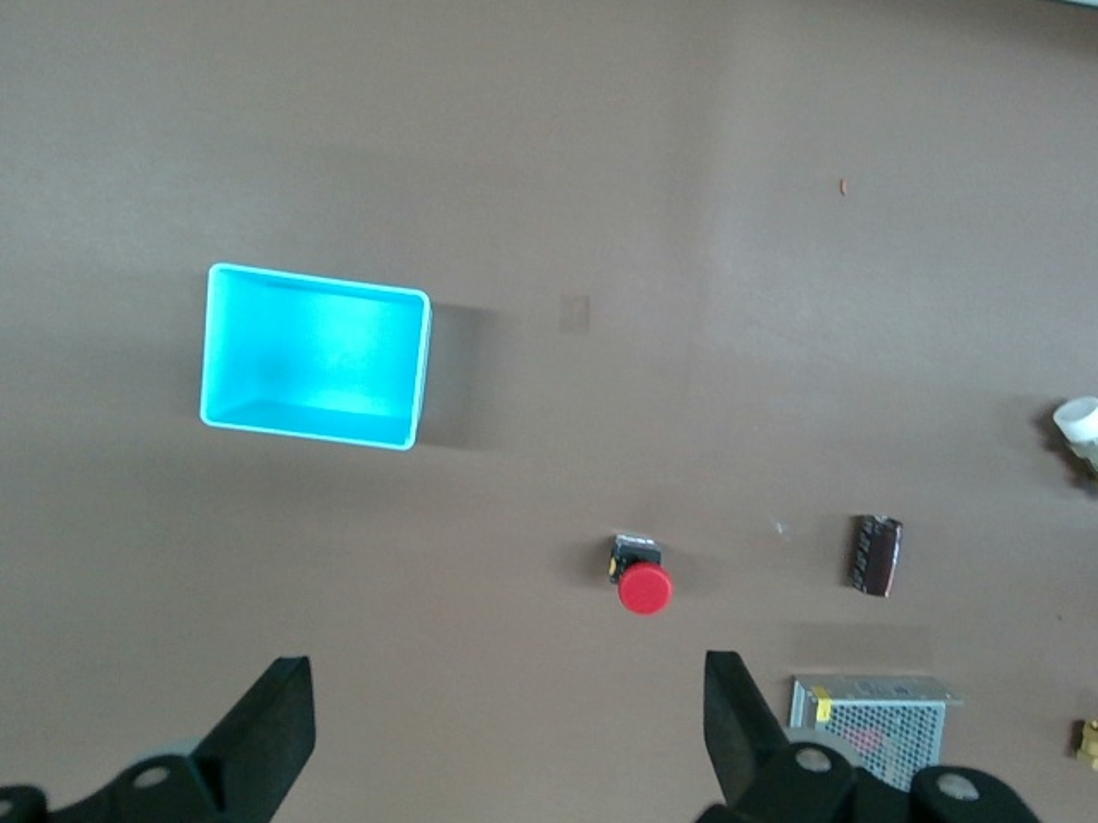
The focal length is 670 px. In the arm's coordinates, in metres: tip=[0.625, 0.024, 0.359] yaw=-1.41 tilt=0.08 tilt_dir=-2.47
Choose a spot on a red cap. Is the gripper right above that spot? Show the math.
Red cap: at (645, 587)
Spot straight below the gripper: (523, 424)
Gap right in the picture ≈ 0.085 m
Gap up in the picture ≈ -0.108 m
Picture right, in the arm's axes = (cos(yaw), sin(yaw)) = (cos(-1.41), sin(-1.41)) = (0.160, -0.987)
Picture up, in the arm's axes = (-sin(yaw), cos(yaw)) = (0.987, 0.160)
Move = gap right × picture right + gap up × picture up = 0.085 × (0.160, -0.987) + (-0.108) × (0.987, 0.160) = (-0.093, -0.101) m
Goal = tip + move = (0.625, 0.024) + (-0.093, -0.101) = (0.532, -0.077) m
Distance to move = √((-0.093)² + (-0.101)²) = 0.137 m
Lined up (within 0.02 m)? 0.137 ≥ 0.02, so no
